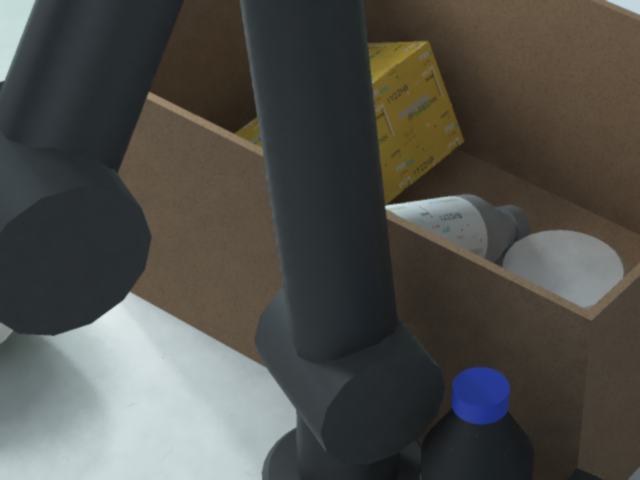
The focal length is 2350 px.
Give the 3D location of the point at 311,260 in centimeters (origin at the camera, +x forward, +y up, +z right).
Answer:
(122.3, -1.1, -0.4)

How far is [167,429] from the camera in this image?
1.445m

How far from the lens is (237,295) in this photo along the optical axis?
57.74 inches

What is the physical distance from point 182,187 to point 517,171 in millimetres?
286

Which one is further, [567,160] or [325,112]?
[567,160]

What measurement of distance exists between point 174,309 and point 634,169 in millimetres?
316

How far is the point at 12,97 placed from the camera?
3.259 feet

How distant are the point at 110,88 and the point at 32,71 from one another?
33 millimetres

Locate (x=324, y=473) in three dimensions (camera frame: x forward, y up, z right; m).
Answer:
(1.334, -0.132, 0.003)

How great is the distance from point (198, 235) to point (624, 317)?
29.4 centimetres

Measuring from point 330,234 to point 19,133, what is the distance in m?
0.261

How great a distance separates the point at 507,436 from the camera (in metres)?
1.249

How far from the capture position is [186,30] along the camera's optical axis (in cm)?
151.8

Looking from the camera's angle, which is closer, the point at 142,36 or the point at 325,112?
the point at 142,36

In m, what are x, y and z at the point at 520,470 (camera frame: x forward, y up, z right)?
(1.256, -0.123, 0.107)

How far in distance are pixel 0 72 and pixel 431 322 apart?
1640 mm

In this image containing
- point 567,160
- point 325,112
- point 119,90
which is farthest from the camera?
point 567,160

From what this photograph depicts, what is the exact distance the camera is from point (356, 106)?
1163 millimetres

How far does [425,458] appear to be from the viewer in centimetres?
126.5

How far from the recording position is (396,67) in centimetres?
156.4

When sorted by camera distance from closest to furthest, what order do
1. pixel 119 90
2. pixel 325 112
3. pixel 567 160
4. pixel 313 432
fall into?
pixel 119 90, pixel 325 112, pixel 313 432, pixel 567 160

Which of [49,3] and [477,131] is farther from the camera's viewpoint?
[477,131]

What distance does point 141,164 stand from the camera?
146.0 centimetres
